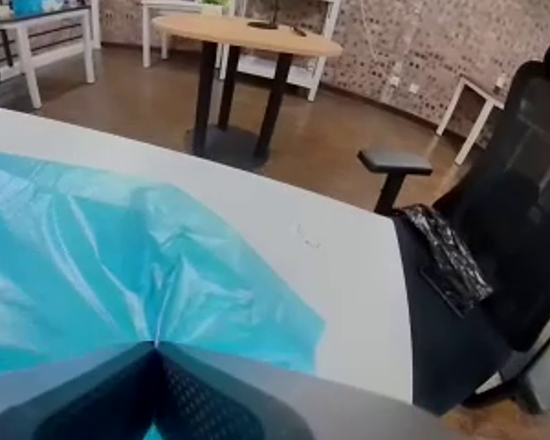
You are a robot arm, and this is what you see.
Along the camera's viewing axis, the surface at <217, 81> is 269.1 cm out.
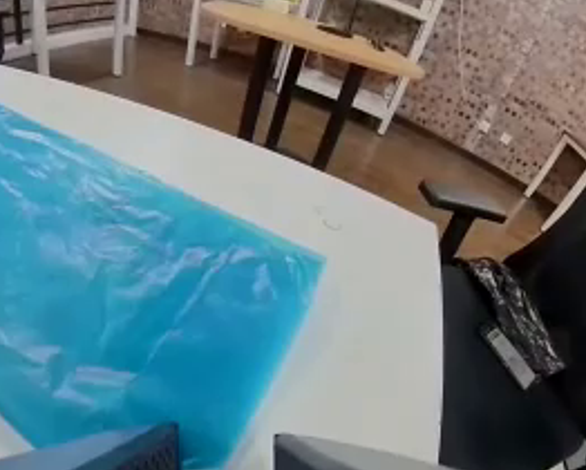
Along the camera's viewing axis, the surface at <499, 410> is 56.7 cm out.
